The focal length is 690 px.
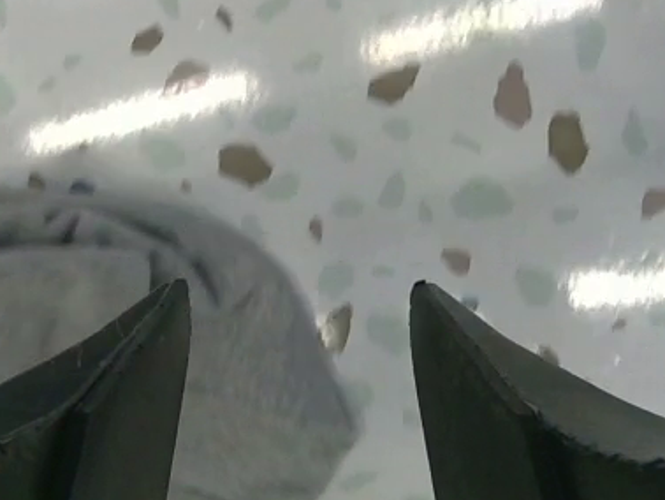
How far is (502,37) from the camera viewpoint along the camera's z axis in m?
0.226

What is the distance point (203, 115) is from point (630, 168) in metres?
0.149

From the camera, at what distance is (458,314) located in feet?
0.408

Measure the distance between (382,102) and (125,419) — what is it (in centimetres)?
16.8

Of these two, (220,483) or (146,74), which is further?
(220,483)

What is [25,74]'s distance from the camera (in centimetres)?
26.4

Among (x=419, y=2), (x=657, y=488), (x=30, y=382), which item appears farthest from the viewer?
(x=419, y=2)

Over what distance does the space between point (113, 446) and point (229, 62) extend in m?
0.182

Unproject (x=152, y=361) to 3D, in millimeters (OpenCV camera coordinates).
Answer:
(-29, 18, 111)

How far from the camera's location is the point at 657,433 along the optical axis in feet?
0.244

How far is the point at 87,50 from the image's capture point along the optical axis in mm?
256

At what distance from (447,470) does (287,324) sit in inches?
6.16

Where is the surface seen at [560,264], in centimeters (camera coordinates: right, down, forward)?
(7.8, 0.5, 24.0)

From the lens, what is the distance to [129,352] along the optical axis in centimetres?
10.0

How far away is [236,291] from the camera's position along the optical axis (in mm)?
265

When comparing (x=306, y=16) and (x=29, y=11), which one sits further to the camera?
(x=29, y=11)

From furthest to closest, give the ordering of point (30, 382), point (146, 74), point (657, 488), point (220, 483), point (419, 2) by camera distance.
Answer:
point (220, 483)
point (146, 74)
point (419, 2)
point (30, 382)
point (657, 488)

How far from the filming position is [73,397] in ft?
0.274

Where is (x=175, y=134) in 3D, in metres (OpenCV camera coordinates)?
(-0.059, -0.043, 0.257)

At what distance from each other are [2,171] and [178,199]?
78mm

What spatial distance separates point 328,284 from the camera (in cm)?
25.9

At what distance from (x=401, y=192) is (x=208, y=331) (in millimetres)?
92

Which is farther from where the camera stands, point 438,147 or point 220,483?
point 220,483
